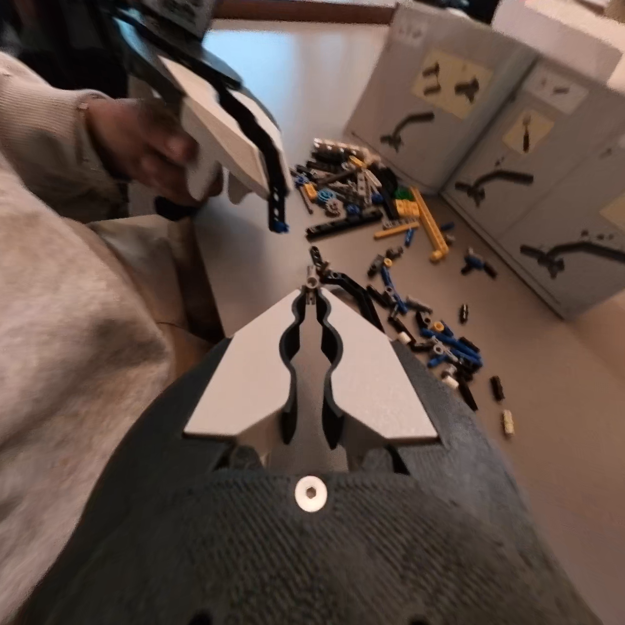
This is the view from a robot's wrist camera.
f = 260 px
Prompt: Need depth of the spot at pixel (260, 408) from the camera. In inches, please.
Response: ~2.8 in

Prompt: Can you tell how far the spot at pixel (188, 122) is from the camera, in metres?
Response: ~0.142 m

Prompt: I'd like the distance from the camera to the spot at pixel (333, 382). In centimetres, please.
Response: ~7.8 cm

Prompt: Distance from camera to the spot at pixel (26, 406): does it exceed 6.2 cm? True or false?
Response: True

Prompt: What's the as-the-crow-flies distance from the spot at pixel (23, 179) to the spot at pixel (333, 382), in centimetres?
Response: ~31.7 cm

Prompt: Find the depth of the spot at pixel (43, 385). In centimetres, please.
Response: ~11.2 cm

